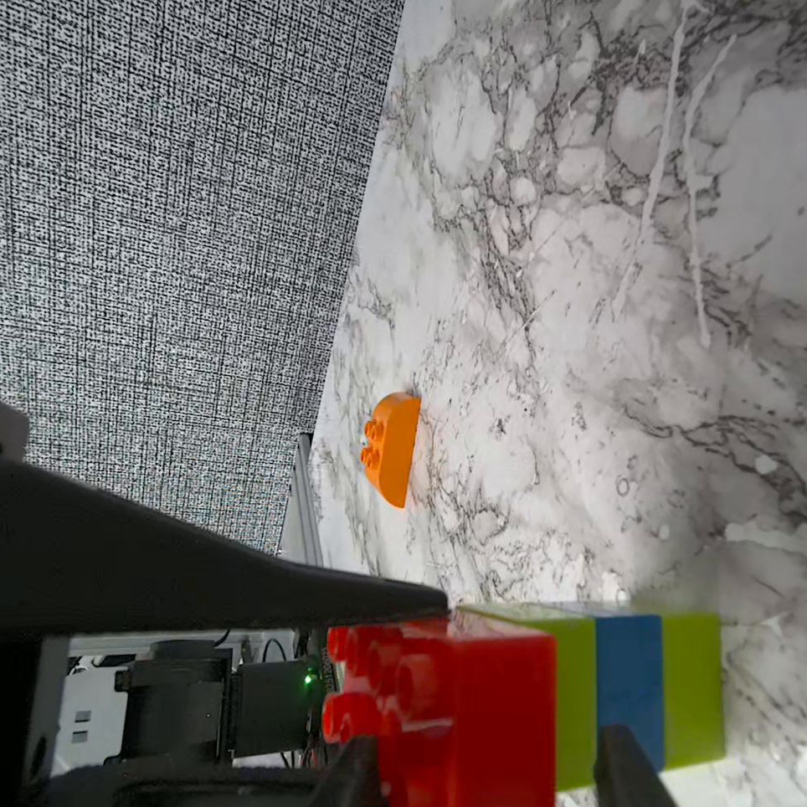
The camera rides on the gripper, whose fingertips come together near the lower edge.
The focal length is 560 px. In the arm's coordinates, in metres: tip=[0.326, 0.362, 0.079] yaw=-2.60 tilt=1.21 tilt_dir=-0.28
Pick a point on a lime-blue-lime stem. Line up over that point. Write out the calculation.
Lime-blue-lime stem: pixel (630, 683)
Where the gripper would land: (487, 769)
Gap right in the image: about -0.006 m (as if seen from straight overhead; perspective puts the point's pixel right of the landing spot)
Gap up in the image: about 0.011 m
Image right, in the arm's axes = (cos(yaw), sin(yaw)) = (cos(-2.60), sin(-2.60)) = (-0.857, -0.516)
Image up, in the arm's axes = (-sin(yaw), cos(yaw)) = (0.516, -0.857)
Move = gap right * image right + gap up * image up = -0.006 * (-0.857, -0.516) + 0.011 * (0.516, -0.857) = (0.011, -0.006) m
New position = tip + move = (0.326, 0.362) + (0.011, -0.006) = (0.337, 0.356) m
Length of the move = sqrt(0.011^2 + (-0.006)^2) = 0.013 m
Lined up before the move (within 0.02 m)? 0.013 < 0.02, so yes
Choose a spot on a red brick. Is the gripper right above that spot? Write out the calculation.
Red brick: pixel (485, 726)
Where the gripper would land: (487, 769)
Gap right in the image: about 0.007 m
Gap up in the image: about 0.008 m
Image right, in the arm's axes = (cos(yaw), sin(yaw)) = (cos(-2.60), sin(-2.60)) = (-0.857, -0.516)
Image up, in the arm's axes = (-sin(yaw), cos(yaw)) = (0.516, -0.857)
Move = gap right * image right + gap up * image up = 0.007 * (-0.857, -0.516) + 0.008 * (0.516, -0.857) = (-0.002, -0.010) m
New position = tip + move = (0.326, 0.362) + (-0.002, -0.010) = (0.324, 0.352) m
Length of the move = sqrt((-0.002)^2 + (-0.010)^2) = 0.010 m
Lined up (within 0.02 m)? 0.010 < 0.02, so yes
